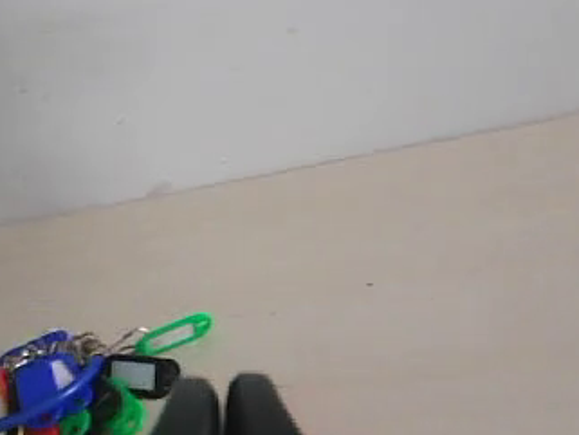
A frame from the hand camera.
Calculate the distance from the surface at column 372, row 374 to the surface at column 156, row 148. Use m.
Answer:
0.295
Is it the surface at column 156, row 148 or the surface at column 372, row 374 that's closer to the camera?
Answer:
surface at column 372, row 374
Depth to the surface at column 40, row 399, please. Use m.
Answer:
0.463
